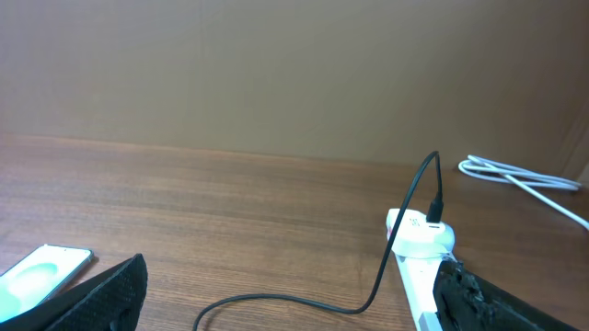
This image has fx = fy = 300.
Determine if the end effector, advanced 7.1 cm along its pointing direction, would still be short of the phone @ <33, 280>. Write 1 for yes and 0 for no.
1
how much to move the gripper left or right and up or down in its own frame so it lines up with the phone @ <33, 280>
0.265 m left; 0.163 m down
